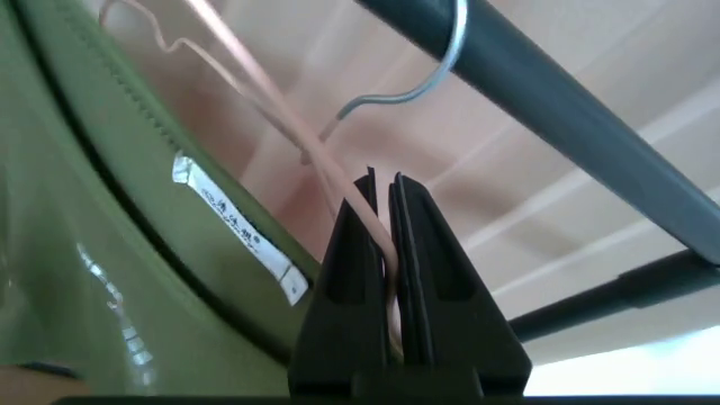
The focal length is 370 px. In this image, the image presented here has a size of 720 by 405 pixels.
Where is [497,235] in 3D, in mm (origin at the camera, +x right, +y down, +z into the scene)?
(250, 59, 651)

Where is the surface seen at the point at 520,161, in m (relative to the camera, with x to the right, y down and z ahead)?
(0.221, -0.057, 0.495)

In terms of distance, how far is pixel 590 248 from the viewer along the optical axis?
26.10 inches

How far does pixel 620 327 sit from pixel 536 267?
0.708ft

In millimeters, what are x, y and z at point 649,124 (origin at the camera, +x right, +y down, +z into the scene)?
(345, -93, 426)

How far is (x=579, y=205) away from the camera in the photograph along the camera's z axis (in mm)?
571

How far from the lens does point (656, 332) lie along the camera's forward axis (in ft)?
2.411

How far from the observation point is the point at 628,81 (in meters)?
0.380

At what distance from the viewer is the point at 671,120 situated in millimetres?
420

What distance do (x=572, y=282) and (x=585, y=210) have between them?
0.696 ft

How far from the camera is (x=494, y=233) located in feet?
2.117

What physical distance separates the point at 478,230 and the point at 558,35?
35.8 centimetres

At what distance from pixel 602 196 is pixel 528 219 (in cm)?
11.3

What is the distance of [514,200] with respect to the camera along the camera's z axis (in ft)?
1.856

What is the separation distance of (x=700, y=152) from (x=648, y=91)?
0.150m

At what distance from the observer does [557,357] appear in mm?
875

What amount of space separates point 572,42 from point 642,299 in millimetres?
246

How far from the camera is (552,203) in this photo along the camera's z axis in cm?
57.0
